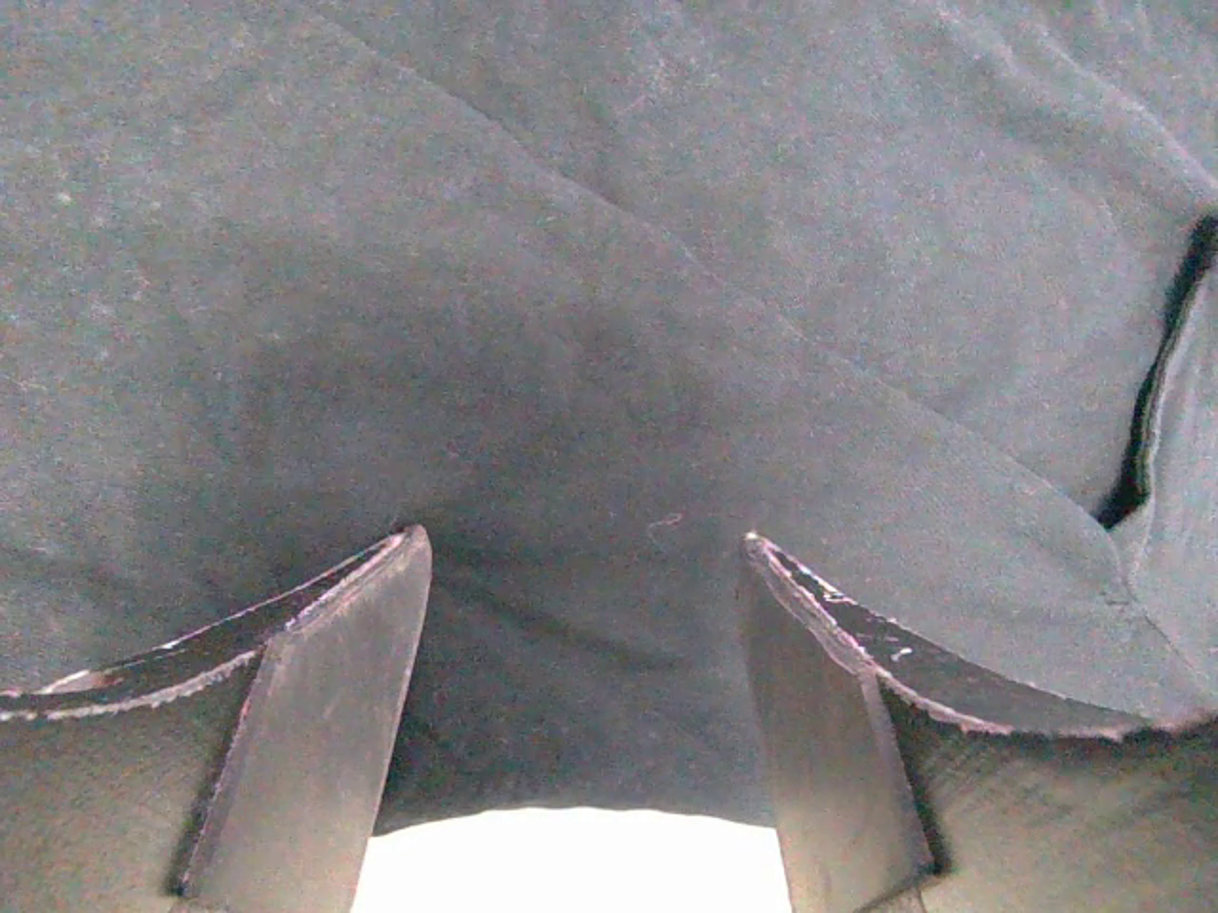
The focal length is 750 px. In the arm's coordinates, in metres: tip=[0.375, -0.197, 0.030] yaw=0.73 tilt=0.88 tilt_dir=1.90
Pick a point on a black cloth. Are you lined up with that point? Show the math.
Black cloth: pixel (590, 290)
Spot straight below the gripper: (545, 534)
Error right in the image ≈ 0.010 m
Error up in the image ≈ 0.053 m
Image right, in the arm's axes = (cos(yaw), sin(yaw)) = (cos(0.73), sin(0.73)) = (0.745, 0.667)
Image up, in the arm's axes = (-sin(yaw), cos(yaw)) = (-0.667, 0.745)
Move = error right × image right + error up × image up = 0.010 × (0.745, 0.667) + 0.053 × (-0.667, 0.745) = (-0.028, 0.046) m
Goal = tip + move = (0.375, -0.197) + (-0.028, 0.046) = (0.347, -0.151) m
Length of the move = √((-0.028)² + 0.046²) = 0.054 m
Lined up (within 0.02 m)? 0.054 ≥ 0.02, so no
